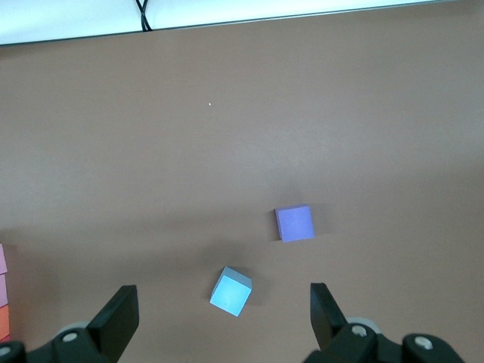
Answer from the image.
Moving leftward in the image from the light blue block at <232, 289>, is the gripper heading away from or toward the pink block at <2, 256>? toward
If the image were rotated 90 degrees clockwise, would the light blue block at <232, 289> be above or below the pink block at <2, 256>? below
